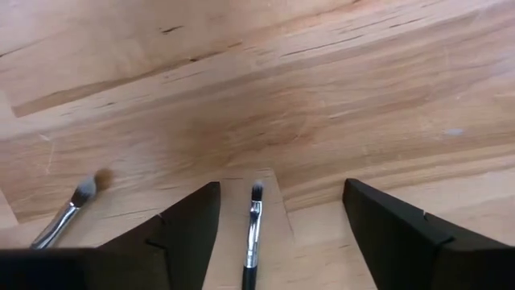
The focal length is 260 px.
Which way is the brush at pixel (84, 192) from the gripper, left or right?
left
